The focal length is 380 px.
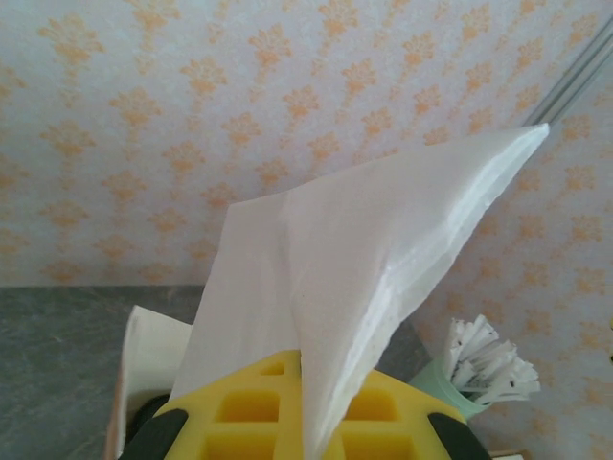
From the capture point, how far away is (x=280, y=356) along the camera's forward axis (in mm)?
85

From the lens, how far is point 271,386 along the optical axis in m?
0.072

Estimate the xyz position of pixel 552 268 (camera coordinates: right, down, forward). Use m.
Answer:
(0.477, 0.072, 0.711)

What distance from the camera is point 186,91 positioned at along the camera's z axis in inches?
18.88

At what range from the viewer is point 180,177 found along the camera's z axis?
0.565 metres

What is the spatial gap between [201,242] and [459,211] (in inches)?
24.83

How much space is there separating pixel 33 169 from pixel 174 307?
32.2 centimetres

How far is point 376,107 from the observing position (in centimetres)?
59.9

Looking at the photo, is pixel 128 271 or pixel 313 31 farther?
pixel 128 271

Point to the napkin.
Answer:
[364,260]

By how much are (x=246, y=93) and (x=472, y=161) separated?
472 mm

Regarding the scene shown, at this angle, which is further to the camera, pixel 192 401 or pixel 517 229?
pixel 517 229

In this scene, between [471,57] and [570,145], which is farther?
[570,145]

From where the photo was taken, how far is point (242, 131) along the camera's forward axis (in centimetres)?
54.7

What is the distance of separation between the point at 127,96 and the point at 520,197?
2.431 feet

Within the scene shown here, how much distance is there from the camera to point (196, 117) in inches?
20.01

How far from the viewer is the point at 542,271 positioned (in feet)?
2.381

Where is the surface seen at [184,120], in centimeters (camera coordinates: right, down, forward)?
(-15.8, -14.9, 50.5)
